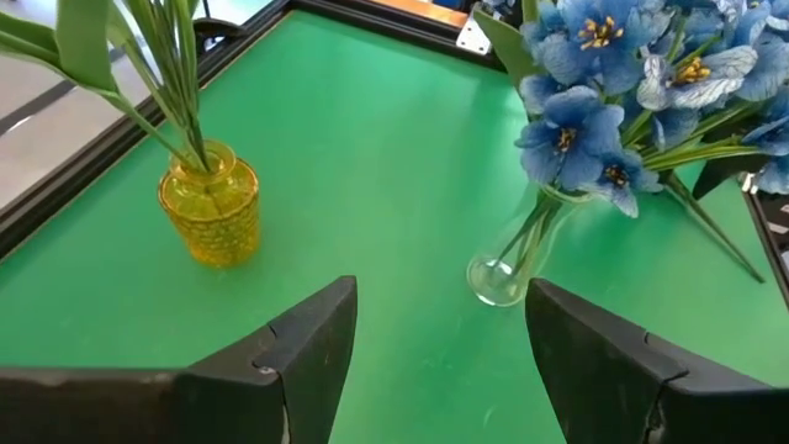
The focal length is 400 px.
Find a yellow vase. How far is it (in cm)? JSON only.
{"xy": [210, 201], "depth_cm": 29.6}
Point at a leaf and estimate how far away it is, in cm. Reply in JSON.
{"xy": [80, 30], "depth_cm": 15.1}
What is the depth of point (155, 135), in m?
0.24
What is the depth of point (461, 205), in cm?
45.1
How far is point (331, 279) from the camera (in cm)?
36.5
